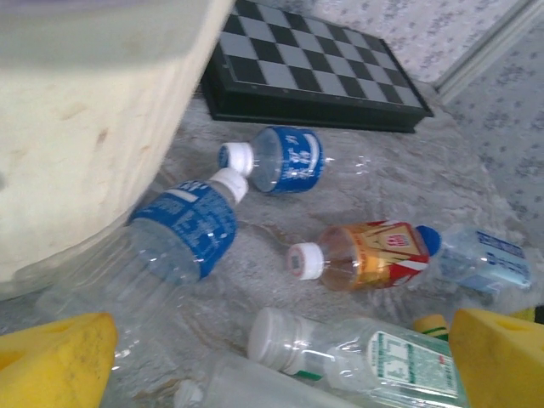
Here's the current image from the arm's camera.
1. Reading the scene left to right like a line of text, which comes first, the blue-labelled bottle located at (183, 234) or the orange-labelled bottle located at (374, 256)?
the blue-labelled bottle
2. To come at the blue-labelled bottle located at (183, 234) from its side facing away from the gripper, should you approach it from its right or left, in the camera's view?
left
